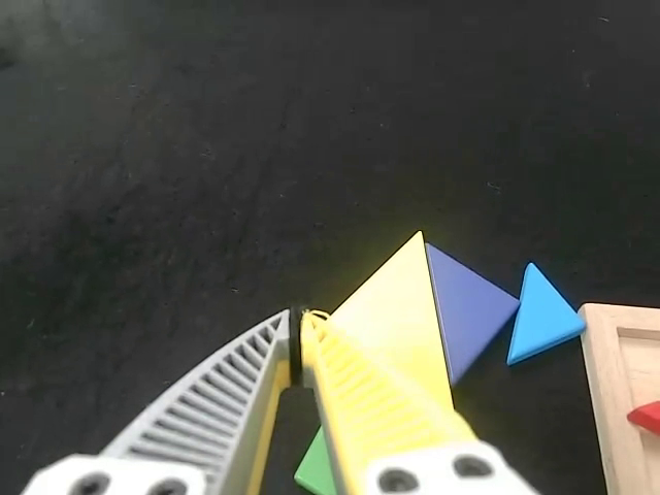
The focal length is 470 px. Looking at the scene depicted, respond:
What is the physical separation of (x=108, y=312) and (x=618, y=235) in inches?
9.03

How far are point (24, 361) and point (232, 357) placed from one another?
141 mm

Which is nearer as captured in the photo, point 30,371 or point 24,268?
point 30,371

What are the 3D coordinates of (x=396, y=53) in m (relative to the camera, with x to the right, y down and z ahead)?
(0.050, -0.122, 0.305)

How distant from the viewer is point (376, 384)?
0.323ft

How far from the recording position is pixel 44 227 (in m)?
0.24

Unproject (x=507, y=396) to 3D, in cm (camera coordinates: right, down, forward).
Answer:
(7.0, 5.7, 17.4)

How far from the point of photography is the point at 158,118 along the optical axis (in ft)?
0.93

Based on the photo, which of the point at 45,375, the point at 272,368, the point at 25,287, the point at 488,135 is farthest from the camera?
the point at 488,135

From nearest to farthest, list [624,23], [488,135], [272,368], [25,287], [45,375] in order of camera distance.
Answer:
1. [272,368]
2. [45,375]
3. [25,287]
4. [488,135]
5. [624,23]

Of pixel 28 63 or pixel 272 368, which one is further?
pixel 28 63

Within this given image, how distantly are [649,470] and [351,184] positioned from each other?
0.17m

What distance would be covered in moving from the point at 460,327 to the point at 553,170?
4.21 inches

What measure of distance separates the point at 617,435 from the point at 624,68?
8.66 inches

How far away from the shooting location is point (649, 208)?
0.715 feet

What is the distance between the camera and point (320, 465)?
0.16 meters

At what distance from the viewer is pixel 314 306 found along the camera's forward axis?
20.2cm

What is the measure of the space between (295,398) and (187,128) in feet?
0.57

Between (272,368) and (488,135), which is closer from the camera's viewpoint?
(272,368)

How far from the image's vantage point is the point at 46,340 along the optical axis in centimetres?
20.3

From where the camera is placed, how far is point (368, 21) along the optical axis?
330 mm

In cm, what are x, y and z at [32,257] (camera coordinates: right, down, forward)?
(-14.0, 0.8, 23.0)

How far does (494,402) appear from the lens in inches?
6.80
